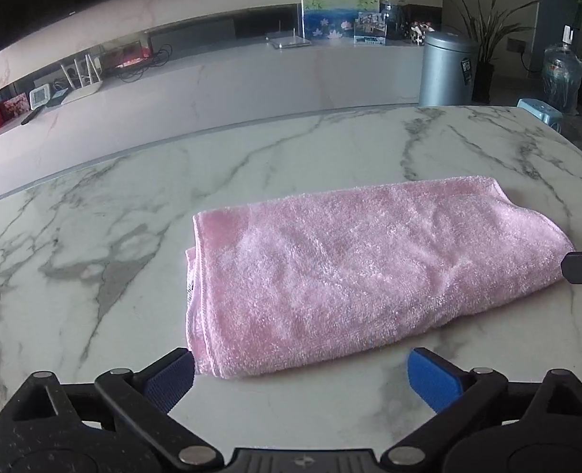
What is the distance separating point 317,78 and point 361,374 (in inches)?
56.93

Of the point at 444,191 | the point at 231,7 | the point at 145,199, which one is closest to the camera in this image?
the point at 444,191

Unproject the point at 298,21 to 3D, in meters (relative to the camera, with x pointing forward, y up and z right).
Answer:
(1.496, 1.043, 0.030)

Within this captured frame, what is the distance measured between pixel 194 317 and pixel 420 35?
168.8cm

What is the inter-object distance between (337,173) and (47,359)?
0.375 meters

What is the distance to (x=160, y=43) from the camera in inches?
55.51

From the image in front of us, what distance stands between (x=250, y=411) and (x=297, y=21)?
5.703 ft

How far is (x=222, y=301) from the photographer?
0.840 ft

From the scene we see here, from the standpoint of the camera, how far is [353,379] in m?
0.232

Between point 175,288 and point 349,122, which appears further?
point 349,122

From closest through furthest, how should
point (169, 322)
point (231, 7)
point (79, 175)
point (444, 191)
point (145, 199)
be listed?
point (169, 322)
point (444, 191)
point (145, 199)
point (79, 175)
point (231, 7)

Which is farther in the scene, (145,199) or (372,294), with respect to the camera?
(145,199)

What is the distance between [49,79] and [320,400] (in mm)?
1858

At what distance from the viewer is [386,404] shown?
0.706ft

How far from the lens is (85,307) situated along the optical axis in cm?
29.8

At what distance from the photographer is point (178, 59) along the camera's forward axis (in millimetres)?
1439

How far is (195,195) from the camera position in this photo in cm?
41.3

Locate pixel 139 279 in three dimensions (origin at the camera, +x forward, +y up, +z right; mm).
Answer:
(320, -40, -147)

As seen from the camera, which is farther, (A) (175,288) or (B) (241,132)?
(B) (241,132)

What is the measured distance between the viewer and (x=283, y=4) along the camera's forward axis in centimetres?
140.0

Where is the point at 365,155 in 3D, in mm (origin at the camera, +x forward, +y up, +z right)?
(455, 108, 97)

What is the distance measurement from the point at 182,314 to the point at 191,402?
0.082 meters

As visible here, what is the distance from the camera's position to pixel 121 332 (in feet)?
0.899
